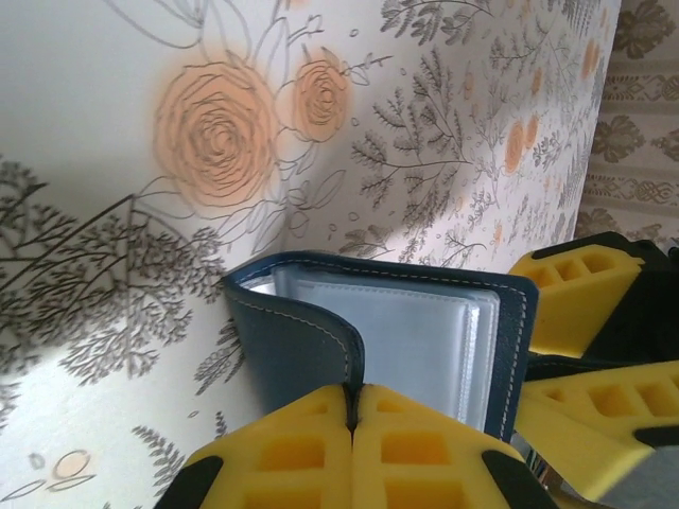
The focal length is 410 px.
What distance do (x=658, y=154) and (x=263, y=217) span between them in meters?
0.659

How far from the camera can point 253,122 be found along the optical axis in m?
0.119

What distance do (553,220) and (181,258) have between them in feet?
1.564

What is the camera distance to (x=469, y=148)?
0.804 ft

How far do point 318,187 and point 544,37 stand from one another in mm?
263

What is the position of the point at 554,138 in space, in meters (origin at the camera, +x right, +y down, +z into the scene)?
(0.205, -0.113, 0.397)

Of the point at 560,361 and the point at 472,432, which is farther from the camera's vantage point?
the point at 560,361

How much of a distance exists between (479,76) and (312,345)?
0.632 ft

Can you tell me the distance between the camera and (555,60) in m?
0.342

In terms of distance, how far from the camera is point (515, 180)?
0.331 metres

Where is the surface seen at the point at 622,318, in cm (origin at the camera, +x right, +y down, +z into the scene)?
(11.6, 2.6, 17.0)

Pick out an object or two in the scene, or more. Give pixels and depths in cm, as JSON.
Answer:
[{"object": "card holder", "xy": [298, 351], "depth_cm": 11.7}, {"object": "table", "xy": [107, 64], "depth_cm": 8.6}]

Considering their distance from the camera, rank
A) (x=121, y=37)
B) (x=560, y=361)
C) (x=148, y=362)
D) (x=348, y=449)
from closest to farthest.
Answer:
1. (x=348, y=449)
2. (x=121, y=37)
3. (x=148, y=362)
4. (x=560, y=361)

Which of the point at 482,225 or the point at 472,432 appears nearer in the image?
the point at 472,432

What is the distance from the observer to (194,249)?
11.4 cm

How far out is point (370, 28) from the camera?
150 mm

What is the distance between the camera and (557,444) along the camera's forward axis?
128 mm

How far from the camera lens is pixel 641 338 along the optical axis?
0.178m
